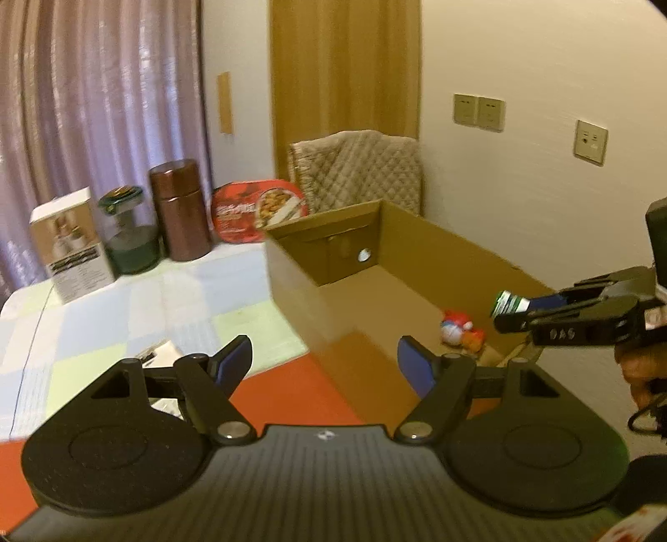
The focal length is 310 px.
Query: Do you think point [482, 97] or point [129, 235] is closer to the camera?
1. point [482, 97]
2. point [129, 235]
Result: 2. point [129, 235]
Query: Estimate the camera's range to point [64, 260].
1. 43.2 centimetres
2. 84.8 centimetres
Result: 1. 43.2 centimetres
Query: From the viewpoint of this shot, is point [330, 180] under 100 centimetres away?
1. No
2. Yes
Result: 2. Yes
